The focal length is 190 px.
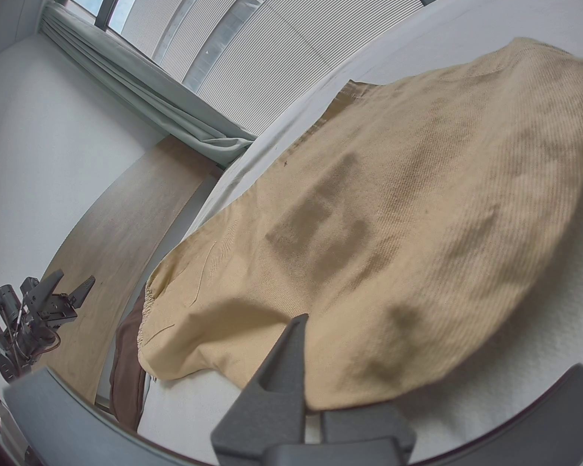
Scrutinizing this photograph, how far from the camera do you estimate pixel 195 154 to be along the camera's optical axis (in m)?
1.167

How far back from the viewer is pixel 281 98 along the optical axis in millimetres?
918

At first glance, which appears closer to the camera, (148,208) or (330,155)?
(330,155)

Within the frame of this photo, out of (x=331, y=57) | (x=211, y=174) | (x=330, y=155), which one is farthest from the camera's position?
(x=211, y=174)

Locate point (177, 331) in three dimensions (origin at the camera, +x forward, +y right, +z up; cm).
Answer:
(13.9, -9.4, -8.1)

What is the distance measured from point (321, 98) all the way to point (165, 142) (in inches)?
44.63

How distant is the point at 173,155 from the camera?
3.459ft

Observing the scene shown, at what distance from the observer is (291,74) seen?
32.05 inches

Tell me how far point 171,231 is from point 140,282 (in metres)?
0.289

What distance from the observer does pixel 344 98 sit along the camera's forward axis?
0.187 meters

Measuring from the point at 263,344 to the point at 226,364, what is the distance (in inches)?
1.37

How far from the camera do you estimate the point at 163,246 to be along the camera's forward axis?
866 mm

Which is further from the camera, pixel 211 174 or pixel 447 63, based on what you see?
pixel 211 174

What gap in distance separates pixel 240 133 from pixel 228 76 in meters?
0.337

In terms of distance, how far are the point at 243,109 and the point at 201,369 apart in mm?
1204

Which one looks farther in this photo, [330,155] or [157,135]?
[157,135]

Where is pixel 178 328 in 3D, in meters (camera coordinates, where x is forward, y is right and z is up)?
(0.138, -0.092, -0.078)

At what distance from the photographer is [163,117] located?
3.100 ft

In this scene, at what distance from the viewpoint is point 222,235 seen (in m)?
0.219

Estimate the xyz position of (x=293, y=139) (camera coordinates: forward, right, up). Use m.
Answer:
(0.313, 0.001, 0.161)

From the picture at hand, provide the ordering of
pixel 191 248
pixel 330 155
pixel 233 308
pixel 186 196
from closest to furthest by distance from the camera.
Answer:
1. pixel 233 308
2. pixel 330 155
3. pixel 191 248
4. pixel 186 196

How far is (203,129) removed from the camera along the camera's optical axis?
3.334 feet

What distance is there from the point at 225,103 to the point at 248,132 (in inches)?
8.90
